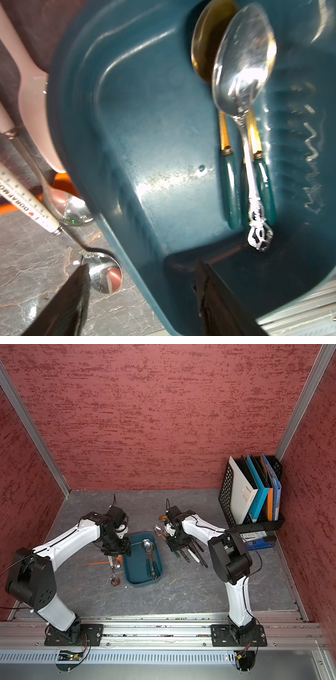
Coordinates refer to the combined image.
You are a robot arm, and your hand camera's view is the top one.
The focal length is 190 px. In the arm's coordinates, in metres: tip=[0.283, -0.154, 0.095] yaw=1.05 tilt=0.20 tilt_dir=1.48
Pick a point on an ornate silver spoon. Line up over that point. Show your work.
Ornate silver spoon: pixel (244, 58)
Going straight down, the gripper lands at: (127, 195)
Offset right in the image ≈ 0.080 m
Offset up in the image ≈ 0.097 m
Image right, in the arm's axes = (cos(yaw), sin(yaw)) = (cos(1.05), sin(1.05)) = (0.498, 0.867)
Image up, in the arm's axes = (-sin(yaw), cos(yaw)) = (-0.867, 0.498)
Move = offset right * image right + offset up * image up = 0.080 * (0.498, 0.867) + 0.097 * (-0.867, 0.498) = (-0.044, 0.118) m
New position = tip + move = (0.283, -0.154) + (-0.044, 0.118) = (0.239, -0.036) m
Distance to move = sqrt((-0.044)^2 + 0.118^2) = 0.126 m
Lined up before moving (within 0.02 m)? 0.126 >= 0.02, so no
